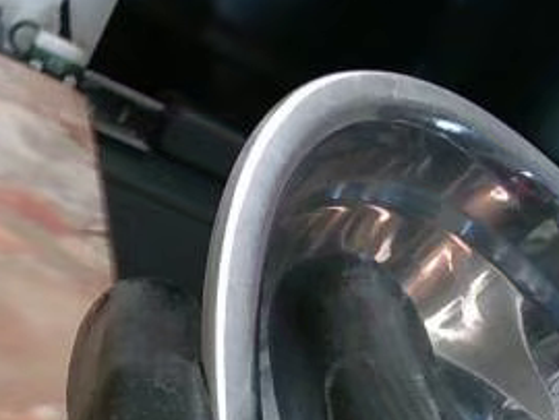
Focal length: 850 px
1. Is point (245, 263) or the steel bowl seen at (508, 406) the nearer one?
Point (245, 263)
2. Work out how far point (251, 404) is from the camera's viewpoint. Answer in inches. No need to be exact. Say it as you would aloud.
Three inches
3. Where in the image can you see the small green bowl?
Not in view
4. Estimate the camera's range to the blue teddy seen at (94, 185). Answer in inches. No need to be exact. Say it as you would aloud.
Not found
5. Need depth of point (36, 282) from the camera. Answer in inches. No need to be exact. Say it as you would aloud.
Eighteen inches
